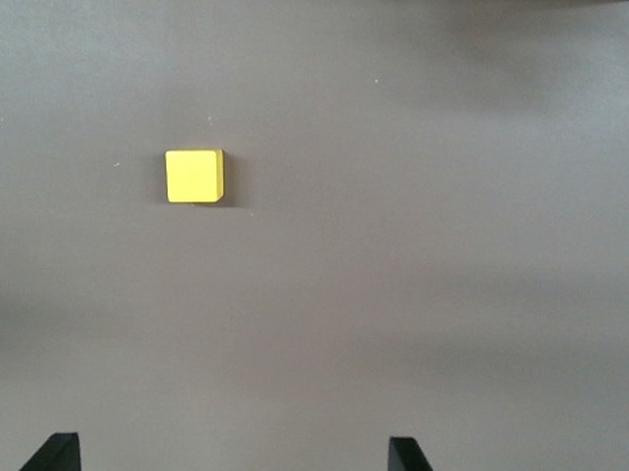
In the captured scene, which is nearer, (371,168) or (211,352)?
(371,168)

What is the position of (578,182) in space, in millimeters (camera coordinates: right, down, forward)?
(273, -55, 566)

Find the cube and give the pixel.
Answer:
[196, 176]

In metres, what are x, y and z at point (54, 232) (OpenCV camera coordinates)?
(-0.290, -0.004, 0.564)

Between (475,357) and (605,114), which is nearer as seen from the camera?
(605,114)

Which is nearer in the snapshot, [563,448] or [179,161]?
[179,161]

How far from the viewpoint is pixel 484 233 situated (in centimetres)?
57.4

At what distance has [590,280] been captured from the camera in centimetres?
58.7

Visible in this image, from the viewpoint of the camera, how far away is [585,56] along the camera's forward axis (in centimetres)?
54.1

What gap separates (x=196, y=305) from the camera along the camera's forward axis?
0.584m

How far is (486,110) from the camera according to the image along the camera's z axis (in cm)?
54.9

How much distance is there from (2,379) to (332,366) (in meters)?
0.400

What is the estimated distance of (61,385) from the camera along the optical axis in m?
0.601

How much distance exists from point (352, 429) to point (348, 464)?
0.160ft

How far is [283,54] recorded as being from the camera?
1.749 feet

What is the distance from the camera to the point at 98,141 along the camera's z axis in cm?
54.5

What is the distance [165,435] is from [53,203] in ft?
1.000

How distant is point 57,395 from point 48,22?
423 millimetres
